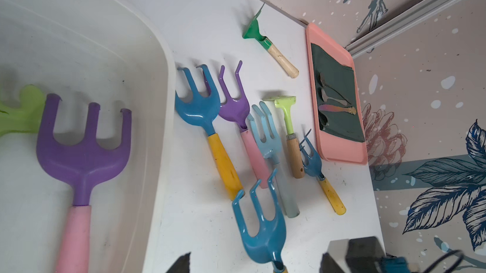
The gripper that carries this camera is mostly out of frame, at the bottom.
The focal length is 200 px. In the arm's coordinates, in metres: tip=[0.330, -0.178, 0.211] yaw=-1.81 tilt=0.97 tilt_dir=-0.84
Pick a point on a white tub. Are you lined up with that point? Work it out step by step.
White tub: at (61, 37)
Where the gripper would land, going straight down: (152, 232)
Offset right in the picture ≈ -0.117 m
Offset up in the picture ≈ 0.194 m
Picture right, in the arm's axes = (cos(yaw), sin(yaw)) = (cos(-1.81), sin(-1.81)) = (-0.237, -0.972)
Picture up, in the arm's axes = (-sin(yaw), cos(yaw)) = (0.972, -0.237)
Move = offset right × picture right + offset up × picture up = -0.117 × (-0.237, -0.972) + 0.194 × (0.972, -0.237) = (0.216, 0.068) m
Target = tip + move = (0.330, -0.178) + (0.216, 0.068) = (0.546, -0.110) m
Length of the move = √(0.216² + 0.068²) = 0.226 m
Lined up (within 0.02 m)? 0.226 ≥ 0.02, so no
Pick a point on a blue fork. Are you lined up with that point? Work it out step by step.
Blue fork: at (269, 146)
Where the gripper would land, going straight down: (152, 232)
Offset right in the picture ≈ 0.183 m
Offset up in the picture ≈ 0.134 m
Picture right, in the arm's axes = (cos(yaw), sin(yaw)) = (cos(-1.81), sin(-1.81)) = (-0.237, -0.972)
Picture up, in the arm's axes = (-sin(yaw), cos(yaw)) = (0.972, -0.237)
Move = offset right × picture right + offset up × picture up = 0.183 × (-0.237, -0.972) + 0.134 × (0.972, -0.237) = (0.087, -0.210) m
Target = tip + move = (0.330, -0.178) + (0.087, -0.210) = (0.417, -0.388) m
Length of the move = √(0.087² + (-0.210)²) = 0.227 m
Lined up (within 0.02 m)? 0.227 ≥ 0.02, so no
